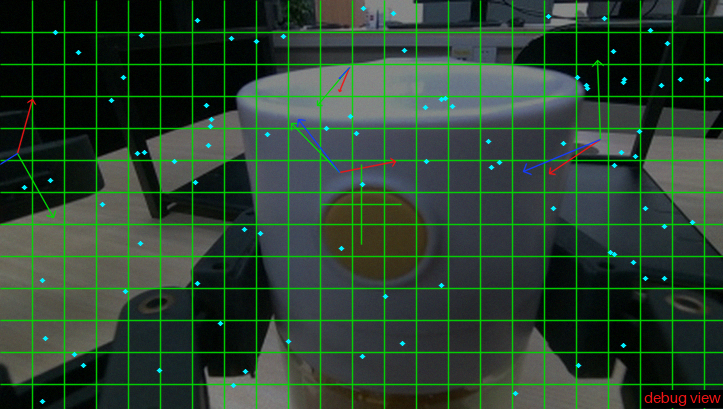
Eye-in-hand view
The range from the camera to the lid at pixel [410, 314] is 6.5 cm.
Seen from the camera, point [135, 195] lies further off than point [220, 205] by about 5.5 cm.
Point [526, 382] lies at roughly 17.6 cm from the camera.
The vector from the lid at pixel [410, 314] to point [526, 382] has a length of 14.7 cm.
